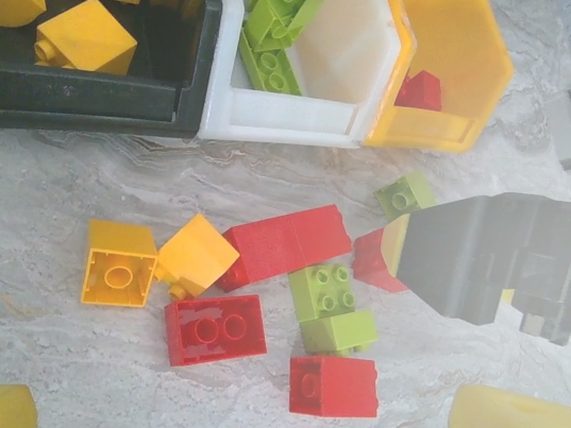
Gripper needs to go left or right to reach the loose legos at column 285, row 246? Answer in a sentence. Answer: Compared with the jaws, the loose legos at column 285, row 246 is off to the right.
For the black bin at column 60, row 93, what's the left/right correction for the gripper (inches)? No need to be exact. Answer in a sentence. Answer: Centering the tool tip on the black bin at column 60, row 93 calls for a sideways translation of 3in to the left.
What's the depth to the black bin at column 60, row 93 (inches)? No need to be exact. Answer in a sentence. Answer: The camera is separated from the black bin at column 60, row 93 by 8in.
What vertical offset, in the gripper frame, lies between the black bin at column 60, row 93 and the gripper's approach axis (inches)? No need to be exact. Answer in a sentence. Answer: Viewed through the wrist-mounted camera, the black bin at column 60, row 93 is displaced vertically from the gripper's boresight by 2in up.
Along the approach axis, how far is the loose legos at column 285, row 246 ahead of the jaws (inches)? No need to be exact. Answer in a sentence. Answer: The axial distance from the jaws to the loose legos at column 285, row 246 is 6in.
